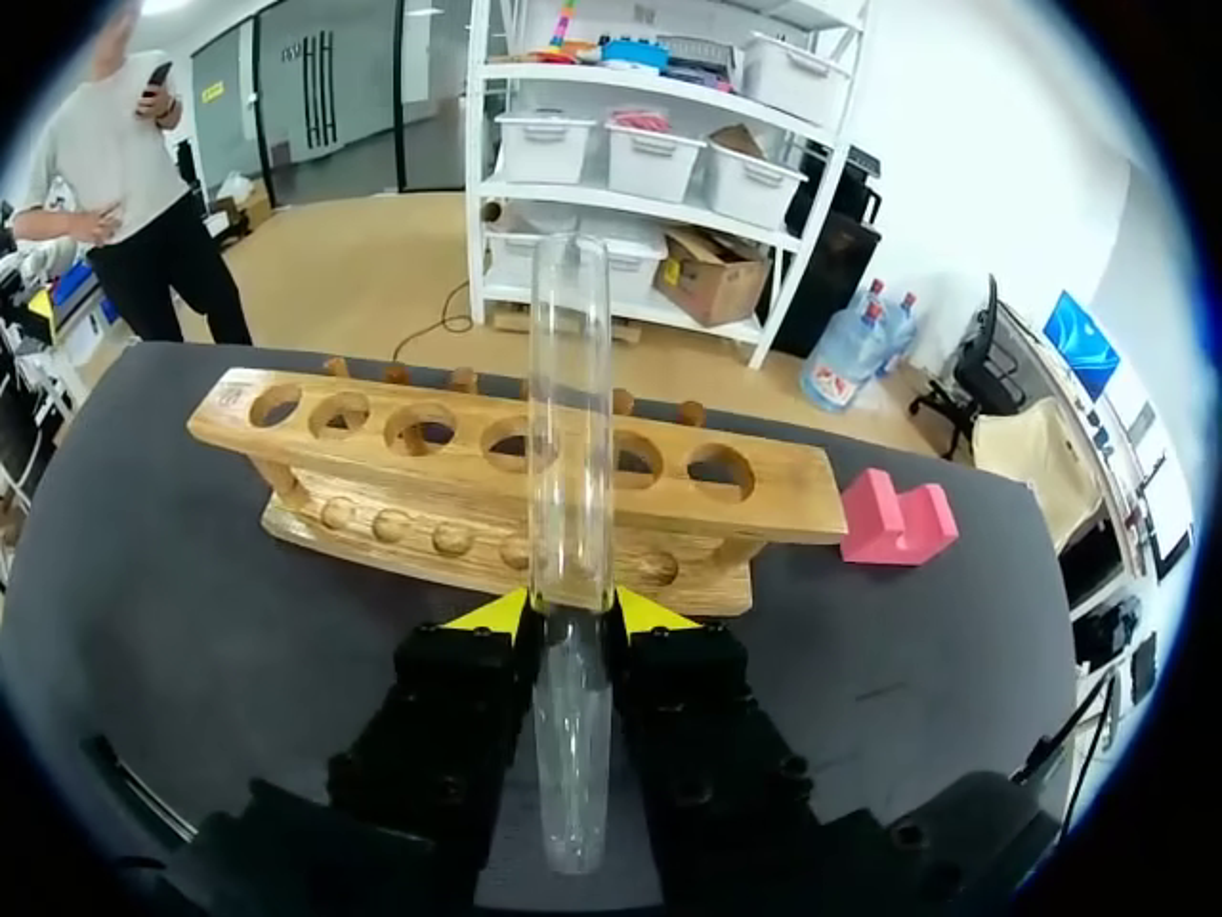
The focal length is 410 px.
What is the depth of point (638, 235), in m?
1.29
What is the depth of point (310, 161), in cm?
229.6
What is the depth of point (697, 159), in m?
1.11
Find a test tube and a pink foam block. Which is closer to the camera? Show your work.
Test tube: pixel (569, 453), depth ≈ 9.6 cm
Pink foam block: pixel (909, 526), depth ≈ 18.6 cm
Depths: 9.6 < 18.6
Closer: test tube
